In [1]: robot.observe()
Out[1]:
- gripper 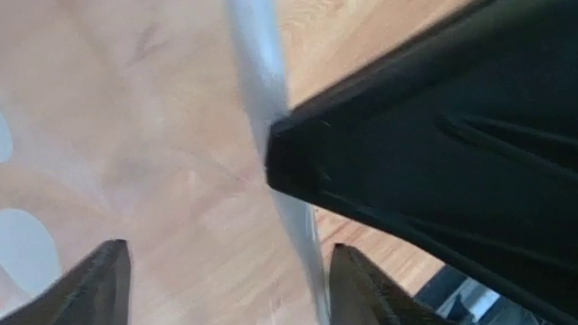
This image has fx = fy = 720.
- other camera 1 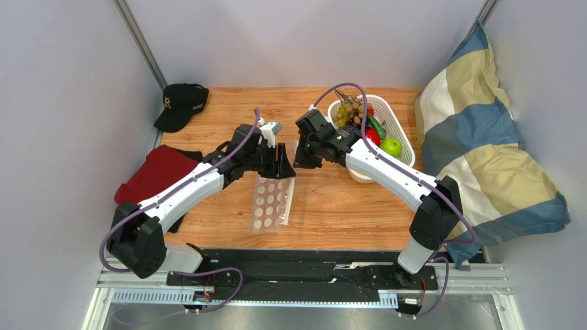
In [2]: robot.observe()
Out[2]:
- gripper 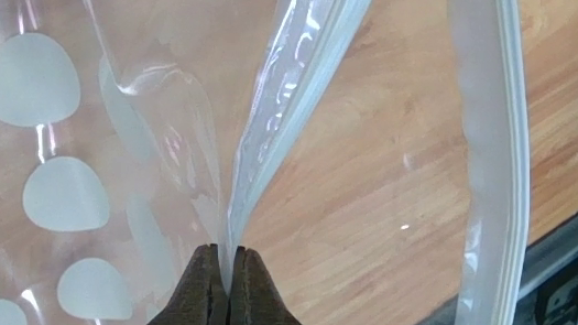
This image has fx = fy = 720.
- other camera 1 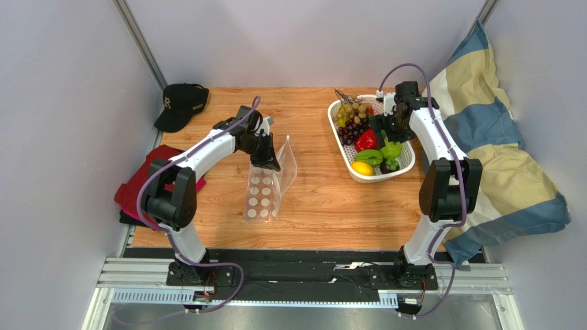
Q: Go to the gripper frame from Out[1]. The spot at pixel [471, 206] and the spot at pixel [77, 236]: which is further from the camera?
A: The spot at pixel [77, 236].
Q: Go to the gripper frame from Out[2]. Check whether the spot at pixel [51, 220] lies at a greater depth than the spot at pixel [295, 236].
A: No.
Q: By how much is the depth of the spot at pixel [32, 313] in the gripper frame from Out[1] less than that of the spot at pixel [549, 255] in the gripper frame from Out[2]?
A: 15.6 inches.
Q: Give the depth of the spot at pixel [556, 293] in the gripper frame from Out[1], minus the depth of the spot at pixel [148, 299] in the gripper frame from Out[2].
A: -6.2 inches.
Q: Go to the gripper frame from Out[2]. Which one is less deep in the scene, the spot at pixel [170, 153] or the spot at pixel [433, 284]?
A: The spot at pixel [170, 153].
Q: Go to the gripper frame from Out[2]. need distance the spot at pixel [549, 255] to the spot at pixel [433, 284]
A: 4.9 inches.
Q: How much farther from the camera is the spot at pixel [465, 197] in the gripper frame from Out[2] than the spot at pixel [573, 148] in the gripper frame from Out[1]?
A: 11.3 inches.
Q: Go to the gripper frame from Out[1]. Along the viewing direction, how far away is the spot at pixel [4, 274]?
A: 10.7 inches.
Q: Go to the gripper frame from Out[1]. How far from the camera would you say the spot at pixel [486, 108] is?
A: 4.2 inches.
